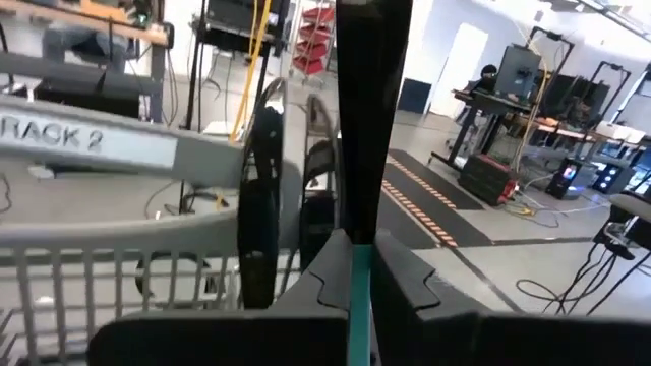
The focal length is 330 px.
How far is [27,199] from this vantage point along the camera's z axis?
1.59 meters

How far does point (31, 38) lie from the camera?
2.02 m

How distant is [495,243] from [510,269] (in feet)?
1.10

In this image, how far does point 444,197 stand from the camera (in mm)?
3126

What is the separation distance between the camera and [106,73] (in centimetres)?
184.5

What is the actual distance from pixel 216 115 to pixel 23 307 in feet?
10.26

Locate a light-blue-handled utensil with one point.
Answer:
[358,304]

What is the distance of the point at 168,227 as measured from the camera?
0.15m

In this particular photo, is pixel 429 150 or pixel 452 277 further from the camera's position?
pixel 429 150

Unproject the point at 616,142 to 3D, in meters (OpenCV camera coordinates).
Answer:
(3.584, -0.516, 4.030)

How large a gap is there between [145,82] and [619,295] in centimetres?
341.6

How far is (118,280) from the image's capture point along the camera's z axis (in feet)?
0.48

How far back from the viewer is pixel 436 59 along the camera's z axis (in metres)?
5.23

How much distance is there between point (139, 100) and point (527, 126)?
370.3 centimetres

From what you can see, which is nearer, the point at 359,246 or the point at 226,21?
the point at 359,246

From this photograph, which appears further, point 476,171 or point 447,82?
point 447,82

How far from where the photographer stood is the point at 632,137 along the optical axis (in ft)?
13.14

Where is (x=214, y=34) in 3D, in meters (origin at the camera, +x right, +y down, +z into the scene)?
(-0.759, -1.006, 2.185)
